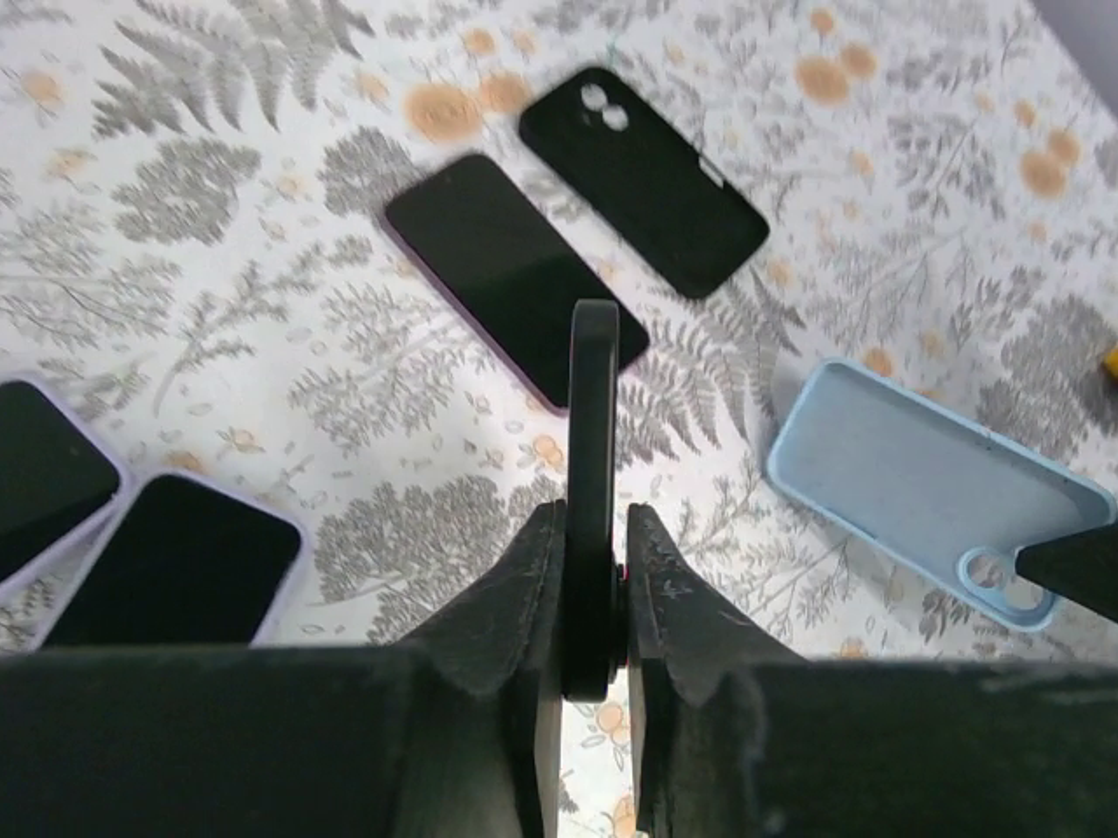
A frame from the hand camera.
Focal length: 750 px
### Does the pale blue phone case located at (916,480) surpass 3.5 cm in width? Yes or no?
Yes.

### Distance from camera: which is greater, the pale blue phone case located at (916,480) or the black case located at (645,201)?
black case

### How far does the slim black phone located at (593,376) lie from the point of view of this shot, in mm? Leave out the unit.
133

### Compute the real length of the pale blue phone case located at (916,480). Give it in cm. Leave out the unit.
12.8

